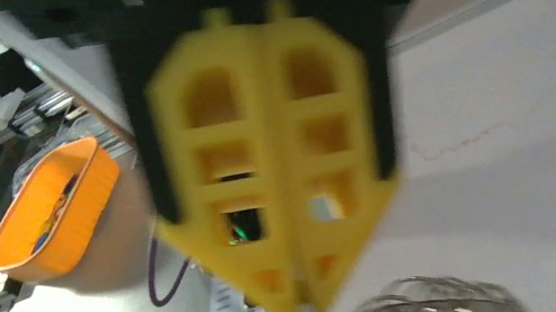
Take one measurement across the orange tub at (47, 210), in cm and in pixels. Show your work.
True size ≈ 23.8 cm
Edge pixels: (18, 279), (97, 140)
Size in pixels = √((97 - 18)² + (279 - 140)²) = 160 px
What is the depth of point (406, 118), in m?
0.528
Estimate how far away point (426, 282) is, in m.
0.399
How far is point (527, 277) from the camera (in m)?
0.362
